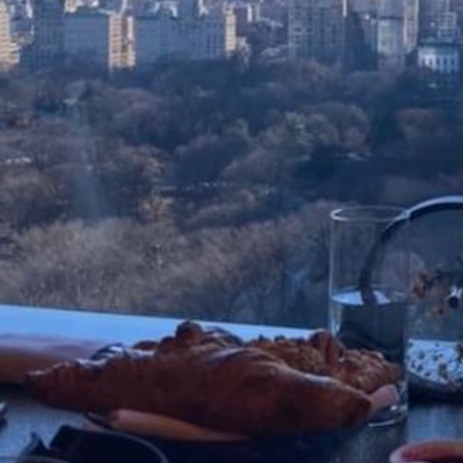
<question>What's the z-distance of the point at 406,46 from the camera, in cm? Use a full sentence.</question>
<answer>Along the camera's viewing axis, the point at 406,46 is 157.2 centimeters out.</answer>
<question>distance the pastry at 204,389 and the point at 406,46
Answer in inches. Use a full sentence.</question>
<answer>The distance separating the pastry at 204,389 and the point at 406,46 is roughly 25.5 inches.</answer>
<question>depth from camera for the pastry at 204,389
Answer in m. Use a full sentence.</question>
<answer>In camera coordinates, the pastry at 204,389 has a depth of 0.947 meters.</answer>
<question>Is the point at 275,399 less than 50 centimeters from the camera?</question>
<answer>No</answer>
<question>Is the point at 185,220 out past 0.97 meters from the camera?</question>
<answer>Yes</answer>
